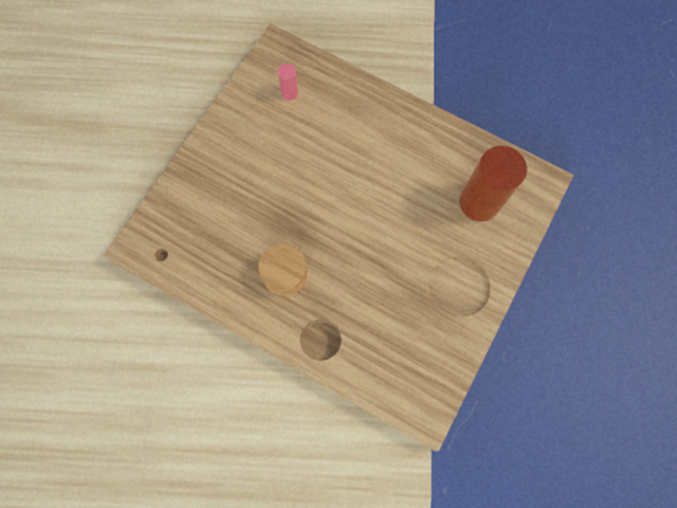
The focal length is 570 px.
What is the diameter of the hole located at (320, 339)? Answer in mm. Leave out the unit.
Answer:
21
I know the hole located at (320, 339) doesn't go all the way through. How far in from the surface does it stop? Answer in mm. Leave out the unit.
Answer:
10
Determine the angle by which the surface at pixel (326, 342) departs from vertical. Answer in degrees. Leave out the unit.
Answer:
90
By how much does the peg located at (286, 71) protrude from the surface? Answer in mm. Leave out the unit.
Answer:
21
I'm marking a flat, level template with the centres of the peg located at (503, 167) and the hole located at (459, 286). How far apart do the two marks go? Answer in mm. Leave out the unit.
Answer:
49
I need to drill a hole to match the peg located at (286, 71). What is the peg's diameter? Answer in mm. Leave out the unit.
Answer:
10
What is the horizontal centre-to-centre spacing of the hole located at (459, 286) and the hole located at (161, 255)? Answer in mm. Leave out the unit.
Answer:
158
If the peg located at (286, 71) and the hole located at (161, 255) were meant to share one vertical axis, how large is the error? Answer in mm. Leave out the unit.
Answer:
118
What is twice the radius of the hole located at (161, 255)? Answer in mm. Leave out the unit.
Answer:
7
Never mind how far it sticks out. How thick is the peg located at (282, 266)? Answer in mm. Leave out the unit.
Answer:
24
